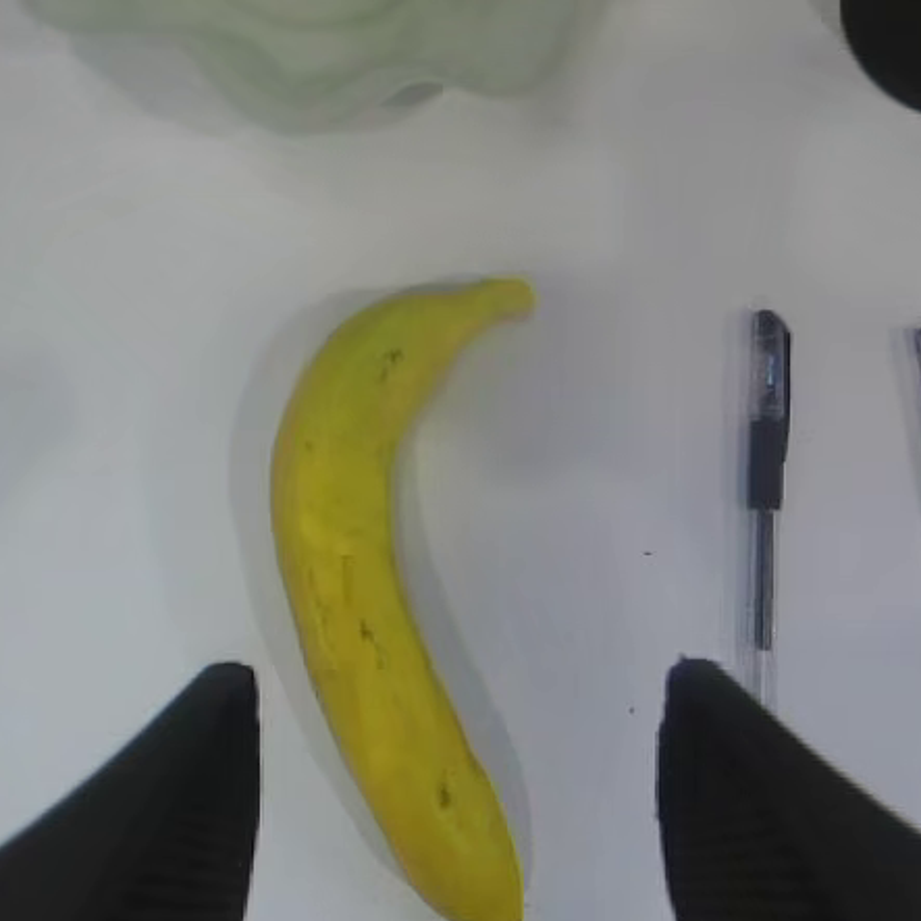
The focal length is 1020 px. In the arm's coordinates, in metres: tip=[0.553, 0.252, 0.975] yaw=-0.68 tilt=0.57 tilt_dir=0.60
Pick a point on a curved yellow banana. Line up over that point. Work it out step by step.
Curved yellow banana: at (381, 603)
Where the gripper would land: (343, 683)
Offset right in the image ≈ 0.010 m
Offset up in the image ≈ 0.021 m
Image right, in the arm's axes = (cos(yaw), sin(yaw)) = (cos(-0.68), sin(-0.68)) = (0.778, -0.629)
Image up, in the arm's axes = (-sin(yaw), cos(yaw)) = (0.629, 0.778)
Move = offset right × image right + offset up × image up = 0.010 × (0.778, -0.629) + 0.021 × (0.629, 0.778) = (0.021, 0.010) m
New position = tip + move = (0.553, 0.252) + (0.021, 0.010) = (0.574, 0.262) m
Distance to move = √(0.021² + 0.010²) = 0.023 m
Already lined up (within 0.02 m)? 0.023 ≥ 0.02, so no
